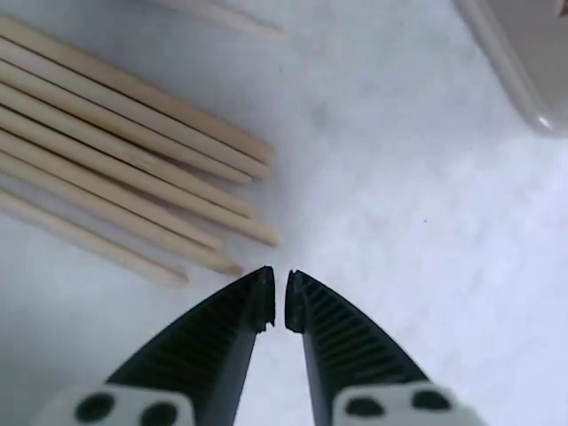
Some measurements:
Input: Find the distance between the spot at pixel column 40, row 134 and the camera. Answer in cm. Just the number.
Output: 12.5
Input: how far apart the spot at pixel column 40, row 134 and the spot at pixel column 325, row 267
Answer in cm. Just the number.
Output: 10.3
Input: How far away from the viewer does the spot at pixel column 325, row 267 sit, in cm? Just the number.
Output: 14.4
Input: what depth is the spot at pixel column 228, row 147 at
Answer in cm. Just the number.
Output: 13.1
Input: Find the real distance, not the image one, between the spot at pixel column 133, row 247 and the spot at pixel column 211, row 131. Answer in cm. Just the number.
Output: 4.7
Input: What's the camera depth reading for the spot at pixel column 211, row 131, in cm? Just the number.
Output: 13.0
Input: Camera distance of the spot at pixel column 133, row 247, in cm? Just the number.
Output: 13.6
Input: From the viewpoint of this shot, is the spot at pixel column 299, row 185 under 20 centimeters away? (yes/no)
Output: yes
